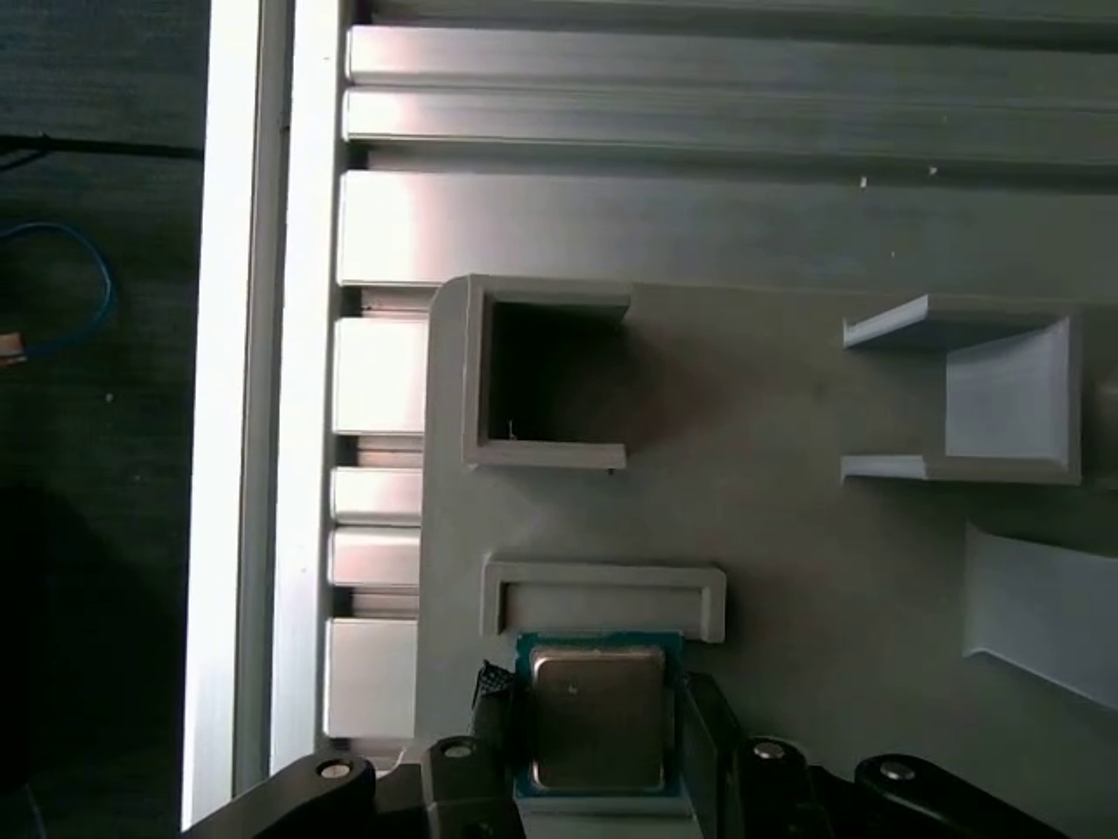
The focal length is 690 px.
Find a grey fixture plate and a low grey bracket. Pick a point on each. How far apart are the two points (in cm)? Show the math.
Grey fixture plate: pixel (821, 575), depth ≈ 17.7 cm
Low grey bracket: pixel (605, 602), depth ≈ 16.7 cm
Difference across the image ≈ 5.7 cm
Depth difference = 17.7 - 16.7 = 1.0 cm
Total distance = √(difference across the image² + depth difference²) = √(5.7² + 1.0²) = 5.8 cm
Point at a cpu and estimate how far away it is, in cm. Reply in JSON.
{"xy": [598, 715], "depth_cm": 14.9}
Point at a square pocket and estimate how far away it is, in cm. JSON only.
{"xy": [545, 376], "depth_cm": 17.7}
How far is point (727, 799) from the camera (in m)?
0.11
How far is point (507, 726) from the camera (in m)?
0.13
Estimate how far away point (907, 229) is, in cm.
18.6
